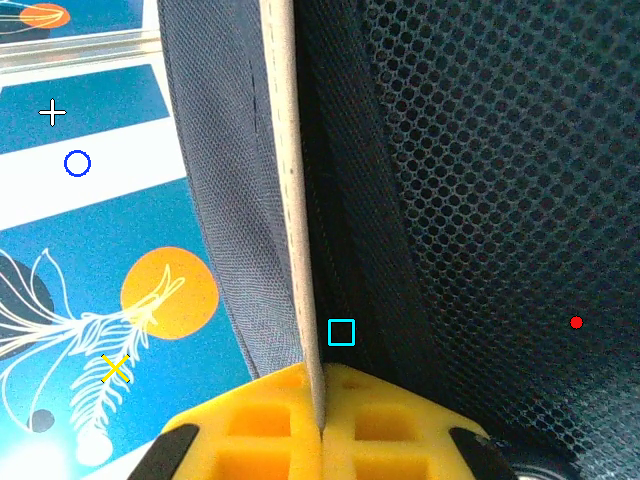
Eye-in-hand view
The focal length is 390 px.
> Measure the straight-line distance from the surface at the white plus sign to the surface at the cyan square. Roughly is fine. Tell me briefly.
Around 0.72 m, point to point.
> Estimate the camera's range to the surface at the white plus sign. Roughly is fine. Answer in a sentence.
It's about 0.62 m away.
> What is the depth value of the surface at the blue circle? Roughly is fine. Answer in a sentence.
It's roughly 0.63 m from the lens.
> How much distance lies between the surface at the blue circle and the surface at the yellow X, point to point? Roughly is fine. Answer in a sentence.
The distance is about 0.34 m.
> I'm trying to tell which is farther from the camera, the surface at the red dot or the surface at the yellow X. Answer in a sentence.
The surface at the yellow X is the more distant one.
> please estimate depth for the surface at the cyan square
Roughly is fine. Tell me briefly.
0.10 m from the camera.
